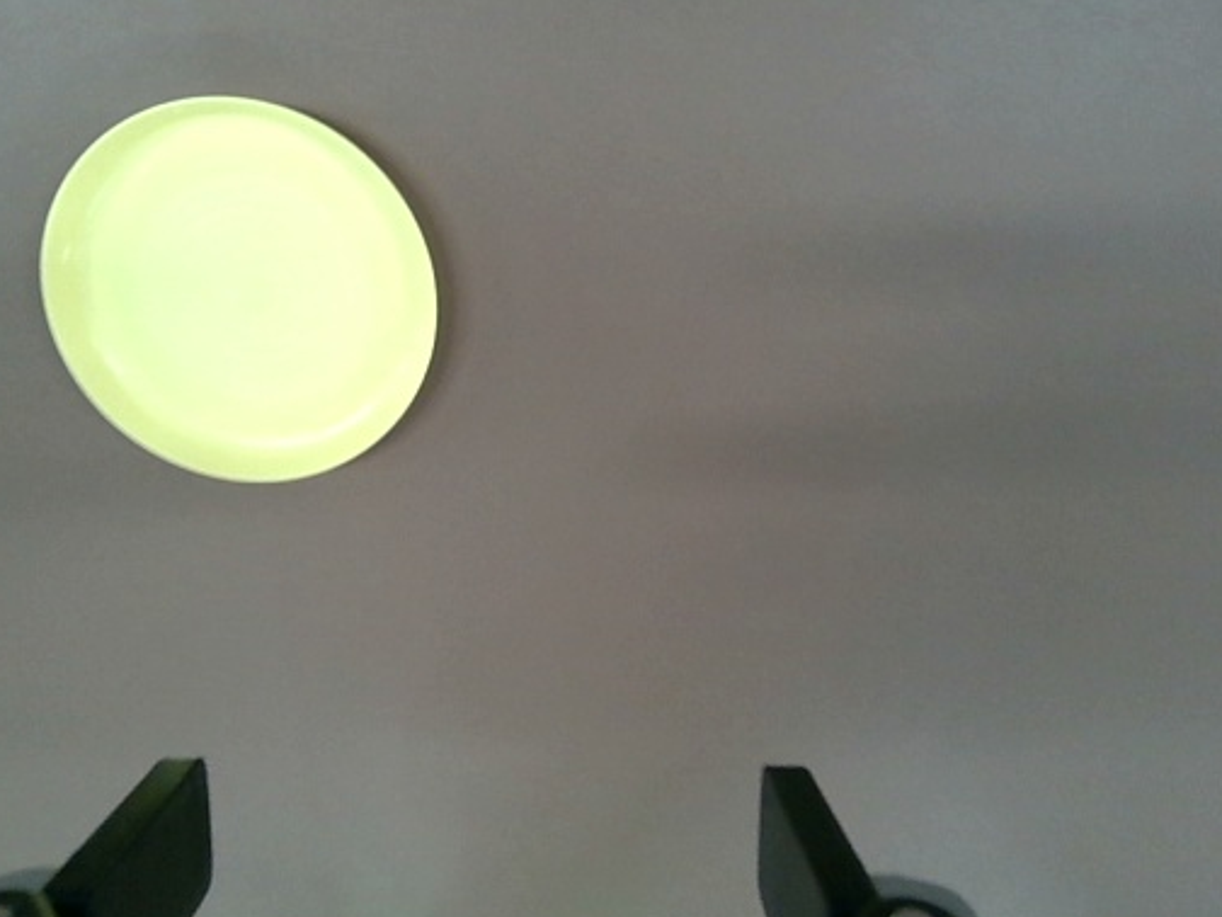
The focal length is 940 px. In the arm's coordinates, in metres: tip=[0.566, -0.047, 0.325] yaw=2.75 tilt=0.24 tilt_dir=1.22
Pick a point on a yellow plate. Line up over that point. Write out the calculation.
Yellow plate: pixel (238, 287)
Going straight down, the gripper lands at: (520, 339)
Offset right in the picture ≈ -0.136 m
Offset up in the picture ≈ 0.030 m
Picture right, in the arm's axes = (cos(yaw), sin(yaw)) = (cos(2.75), sin(2.75)) = (-0.924, 0.382)
Picture up, in the arm's axes = (-sin(yaw), cos(yaw)) = (-0.382, -0.924)
Move = offset right × picture right + offset up × picture up = -0.136 × (-0.924, 0.382) + 0.030 × (-0.382, -0.924) = (0.114, -0.080) m
New position = tip + move = (0.566, -0.047) + (0.114, -0.080) = (0.680, -0.127) m
Length of the move = √(0.114² + (-0.080)²) = 0.139 m
Lined up before moving (within 0.02 m)? 0.139 ≥ 0.02, so no
